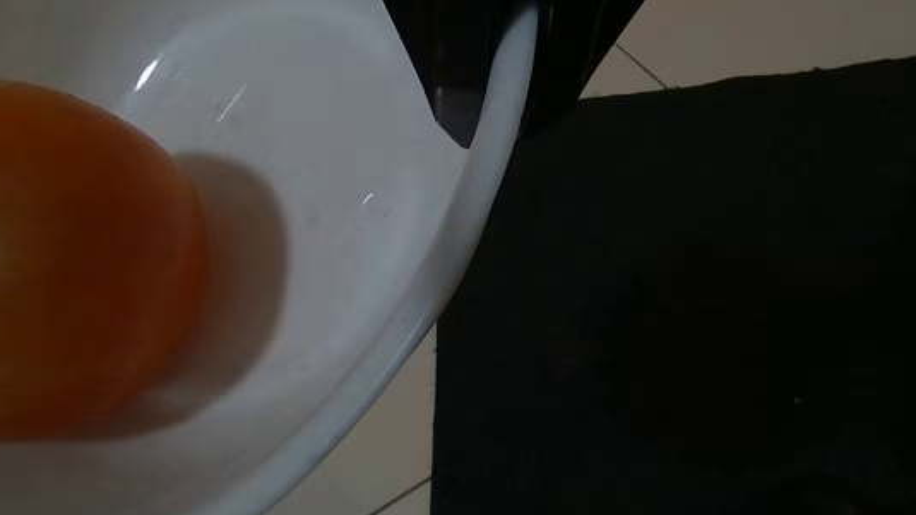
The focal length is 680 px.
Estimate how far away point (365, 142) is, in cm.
13.4
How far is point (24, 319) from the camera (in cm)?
10.5
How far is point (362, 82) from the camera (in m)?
0.139
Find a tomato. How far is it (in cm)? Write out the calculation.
Pixel: (48, 236)
Edge pixels: (48, 89), (48, 437)
Size in the image = 437 − 89 = 348 px
True size ≈ 6.0 cm
Depth = focal length × true size ÷ size in the image = 680 × 6.0 ÷ 348 = 11.7 cm
